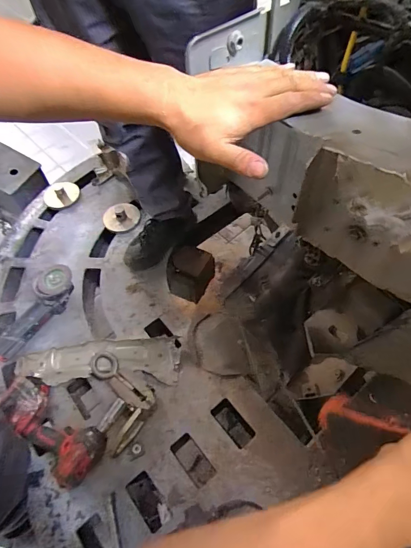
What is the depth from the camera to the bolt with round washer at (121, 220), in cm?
117.8
